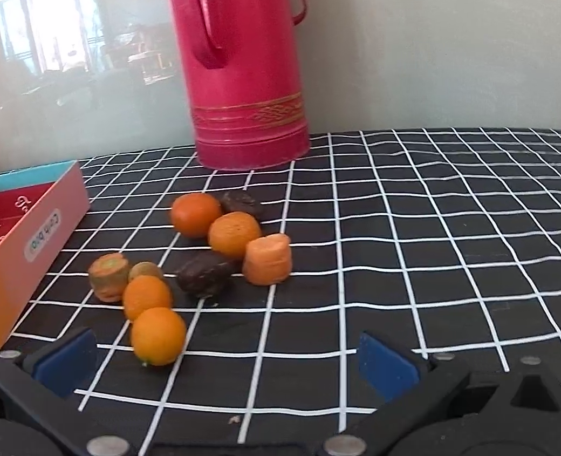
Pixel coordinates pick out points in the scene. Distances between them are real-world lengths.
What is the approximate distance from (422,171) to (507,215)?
120 mm

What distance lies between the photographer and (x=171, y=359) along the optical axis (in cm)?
20.9

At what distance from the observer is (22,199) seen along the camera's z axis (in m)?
0.40

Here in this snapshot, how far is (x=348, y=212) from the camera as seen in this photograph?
1.175 feet

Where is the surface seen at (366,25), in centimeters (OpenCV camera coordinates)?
(13.1, -28.9, 51.8)

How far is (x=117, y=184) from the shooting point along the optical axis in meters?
0.48

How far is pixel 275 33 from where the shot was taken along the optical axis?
16.51 inches

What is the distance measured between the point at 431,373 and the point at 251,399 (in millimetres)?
133

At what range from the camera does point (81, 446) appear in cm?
5.1

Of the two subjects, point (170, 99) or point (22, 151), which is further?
point (22, 151)

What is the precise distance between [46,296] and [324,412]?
9.28 inches

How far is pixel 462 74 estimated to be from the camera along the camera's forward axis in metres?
0.53

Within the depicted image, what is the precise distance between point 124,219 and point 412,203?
284 mm

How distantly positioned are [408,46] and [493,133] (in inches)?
6.96

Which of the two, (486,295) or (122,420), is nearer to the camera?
(122,420)

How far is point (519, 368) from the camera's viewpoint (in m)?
0.08

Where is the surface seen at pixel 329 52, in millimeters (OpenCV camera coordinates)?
(77, -253, 541)

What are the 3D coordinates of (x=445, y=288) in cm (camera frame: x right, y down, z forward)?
(11.2, 4.0, 25.3)

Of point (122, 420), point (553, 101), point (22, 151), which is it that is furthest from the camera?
point (22, 151)

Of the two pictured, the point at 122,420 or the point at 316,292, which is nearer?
the point at 122,420

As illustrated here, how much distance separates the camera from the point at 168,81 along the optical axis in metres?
0.57

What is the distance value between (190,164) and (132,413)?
379 millimetres

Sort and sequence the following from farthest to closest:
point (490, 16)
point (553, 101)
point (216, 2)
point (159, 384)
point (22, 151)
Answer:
point (22, 151)
point (553, 101)
point (490, 16)
point (216, 2)
point (159, 384)
